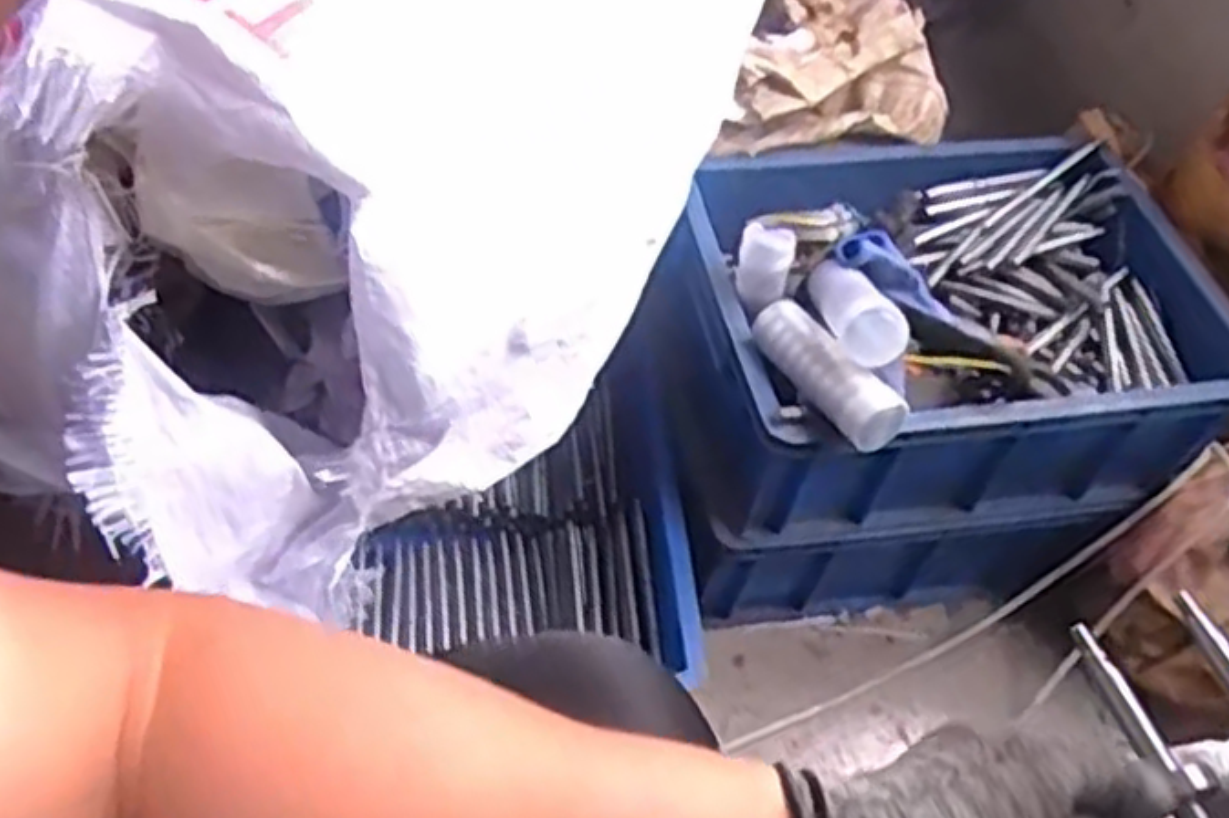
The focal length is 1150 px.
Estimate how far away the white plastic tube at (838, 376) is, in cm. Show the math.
Opposite edges: (757, 315), (894, 438)
Physical size ~ 12.7 cm
Size in the image = sqrt((894 - 757)**2 + (438 - 315)**2) = 184 px
Distance = focal length * physical size / size in the image = 1150 * 12.7 / 184 = 79.4 cm
